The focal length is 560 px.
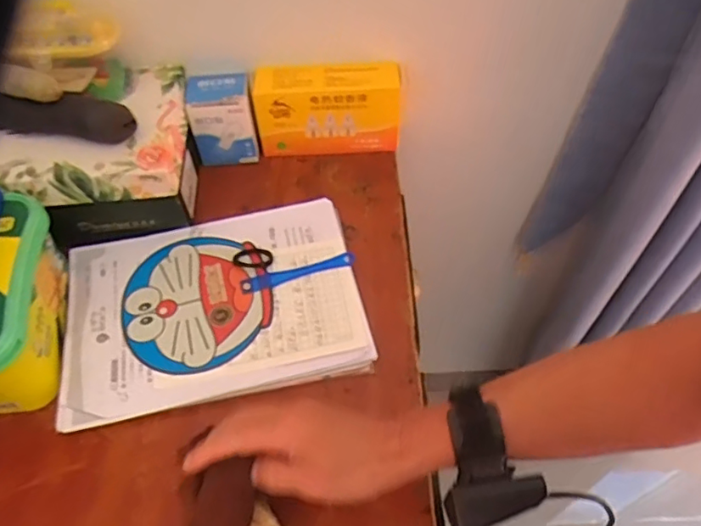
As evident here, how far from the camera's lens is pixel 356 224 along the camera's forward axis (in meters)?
0.660

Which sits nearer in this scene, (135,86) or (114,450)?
(114,450)

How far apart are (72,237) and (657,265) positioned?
76.7 centimetres

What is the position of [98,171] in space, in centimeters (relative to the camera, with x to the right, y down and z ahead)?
(-25.7, -9.3, 57.0)

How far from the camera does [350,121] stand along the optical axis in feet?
2.264

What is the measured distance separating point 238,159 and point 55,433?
0.375m

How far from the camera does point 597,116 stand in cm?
75.2

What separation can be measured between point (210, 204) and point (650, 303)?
0.658m

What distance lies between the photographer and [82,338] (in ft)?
1.873

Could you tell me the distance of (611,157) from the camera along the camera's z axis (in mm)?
811

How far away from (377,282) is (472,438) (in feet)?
0.794

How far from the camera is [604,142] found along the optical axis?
0.791 meters

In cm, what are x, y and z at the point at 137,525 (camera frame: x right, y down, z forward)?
(-18.2, 22.4, 47.8)

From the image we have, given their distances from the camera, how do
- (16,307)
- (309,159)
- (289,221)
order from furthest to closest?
(309,159)
(289,221)
(16,307)

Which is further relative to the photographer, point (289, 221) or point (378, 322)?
point (289, 221)

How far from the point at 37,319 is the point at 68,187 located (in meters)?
0.138

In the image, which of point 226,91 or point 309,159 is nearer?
point 226,91

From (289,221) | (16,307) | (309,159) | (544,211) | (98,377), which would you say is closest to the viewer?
(16,307)

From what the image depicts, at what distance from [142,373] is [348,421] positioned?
238 millimetres

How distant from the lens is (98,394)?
1.746ft

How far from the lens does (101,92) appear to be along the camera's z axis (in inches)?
24.98

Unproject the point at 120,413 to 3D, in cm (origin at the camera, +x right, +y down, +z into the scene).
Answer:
(-21.4, 14.0, 52.1)

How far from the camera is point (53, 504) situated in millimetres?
488
